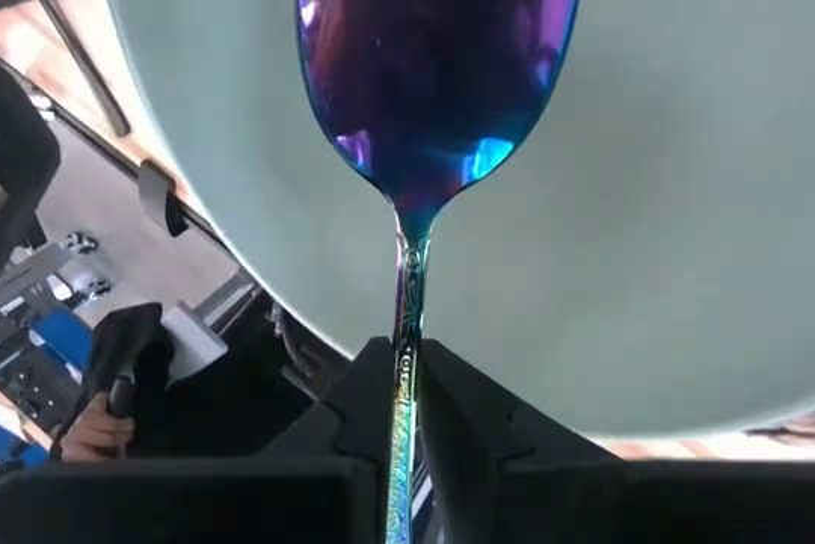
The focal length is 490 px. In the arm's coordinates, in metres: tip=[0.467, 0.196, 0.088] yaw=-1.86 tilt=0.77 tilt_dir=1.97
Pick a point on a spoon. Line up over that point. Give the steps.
Spoon: pixel (433, 70)
Going straight down, the gripper lands at: (550, 182)
Offset right in the image ≈ -0.012 m
Offset up in the image ≈ 0.055 m
Image right, in the arm's axes = (cos(yaw), sin(yaw)) = (cos(-1.86), sin(-1.86)) = (-0.285, -0.958)
Image up, in the arm's axes = (-sin(yaw), cos(yaw)) = (0.958, -0.285)
Move = offset right × image right + offset up × image up = -0.012 × (-0.285, -0.958) + 0.055 × (0.958, -0.285) = (0.056, -0.004) m
New position = tip + move = (0.467, 0.196) + (0.056, -0.004) = (0.523, 0.192) m
Length of the move = √(0.056² + (-0.004)²) = 0.056 m
Lined up before moving (within 0.02 m)? 0.056 ≥ 0.02, so no
